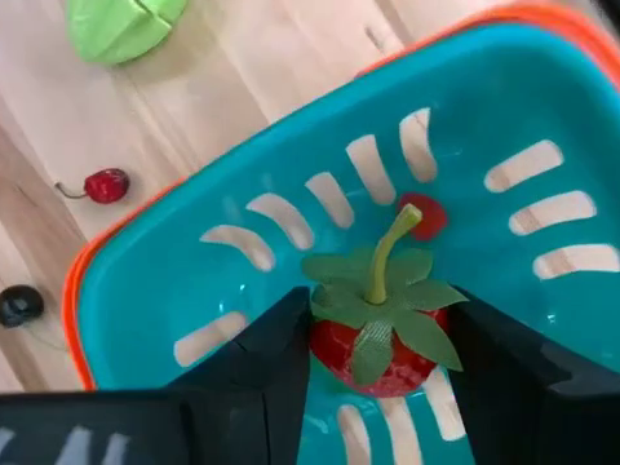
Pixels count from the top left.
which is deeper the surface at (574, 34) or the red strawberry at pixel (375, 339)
The surface at (574, 34) is further away.
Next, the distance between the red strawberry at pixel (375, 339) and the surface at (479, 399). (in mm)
23mm or so.
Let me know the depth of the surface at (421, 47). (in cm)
That's 13.6cm.
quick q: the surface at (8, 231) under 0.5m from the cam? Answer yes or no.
yes
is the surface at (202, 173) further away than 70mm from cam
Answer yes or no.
yes
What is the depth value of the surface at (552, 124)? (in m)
Around 0.163m.
